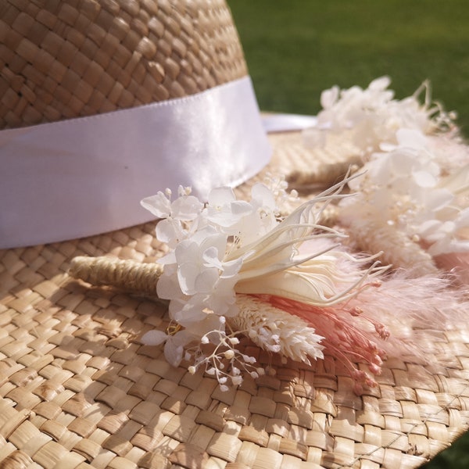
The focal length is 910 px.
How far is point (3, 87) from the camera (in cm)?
35.5
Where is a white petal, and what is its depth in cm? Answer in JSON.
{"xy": [187, 277], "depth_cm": 29.8}
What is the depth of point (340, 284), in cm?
31.8
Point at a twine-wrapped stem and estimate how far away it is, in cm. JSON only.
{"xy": [117, 273], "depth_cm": 34.3}
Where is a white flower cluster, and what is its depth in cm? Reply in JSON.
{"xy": [247, 273], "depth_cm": 31.0}
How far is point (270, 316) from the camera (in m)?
0.306
